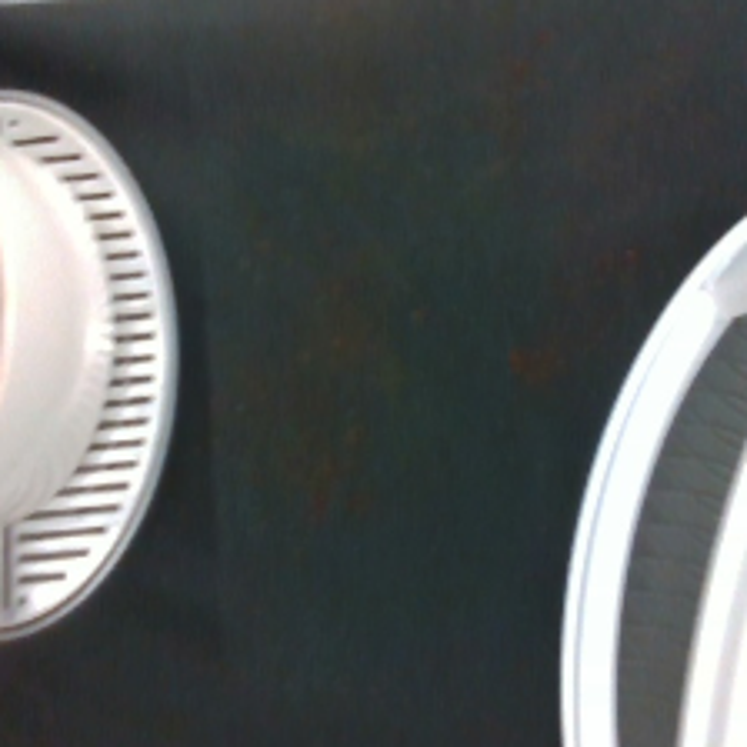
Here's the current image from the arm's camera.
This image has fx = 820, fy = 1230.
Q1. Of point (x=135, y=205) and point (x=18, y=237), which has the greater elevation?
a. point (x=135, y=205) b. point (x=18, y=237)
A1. b.

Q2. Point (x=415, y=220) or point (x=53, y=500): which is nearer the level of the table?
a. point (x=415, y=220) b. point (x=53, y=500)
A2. a.

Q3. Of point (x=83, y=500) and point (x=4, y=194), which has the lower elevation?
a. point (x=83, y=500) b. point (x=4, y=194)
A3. a.

